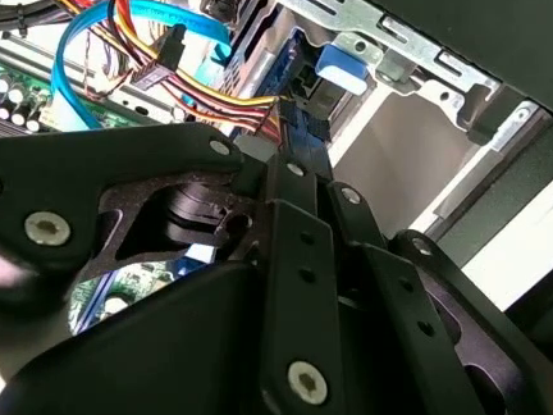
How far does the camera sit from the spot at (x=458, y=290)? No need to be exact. 11cm
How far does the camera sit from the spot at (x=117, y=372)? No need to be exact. 6cm
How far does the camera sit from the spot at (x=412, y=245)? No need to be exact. 12cm
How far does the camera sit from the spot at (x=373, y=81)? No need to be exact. 17cm
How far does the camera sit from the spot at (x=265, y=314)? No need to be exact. 7cm
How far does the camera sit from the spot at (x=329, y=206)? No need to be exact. 13cm
